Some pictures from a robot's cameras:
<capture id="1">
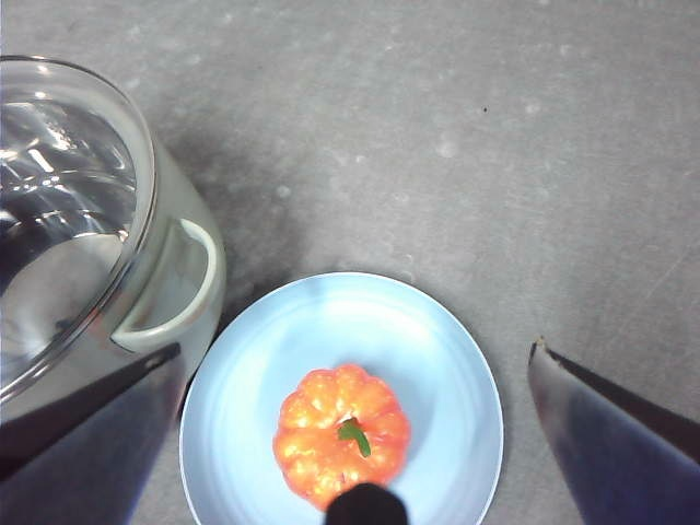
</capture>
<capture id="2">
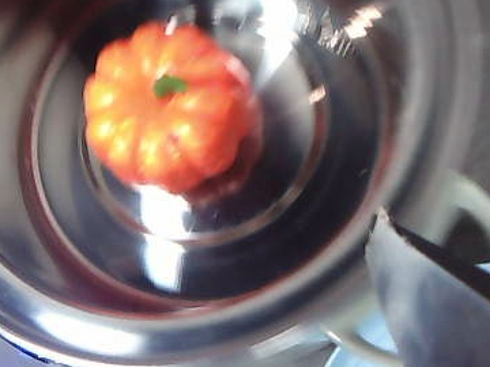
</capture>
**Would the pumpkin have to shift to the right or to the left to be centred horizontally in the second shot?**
right

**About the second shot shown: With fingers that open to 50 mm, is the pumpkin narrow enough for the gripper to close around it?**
nope

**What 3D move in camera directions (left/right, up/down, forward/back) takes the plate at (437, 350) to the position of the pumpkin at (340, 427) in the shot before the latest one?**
left 65 mm; down 30 mm; back 69 mm

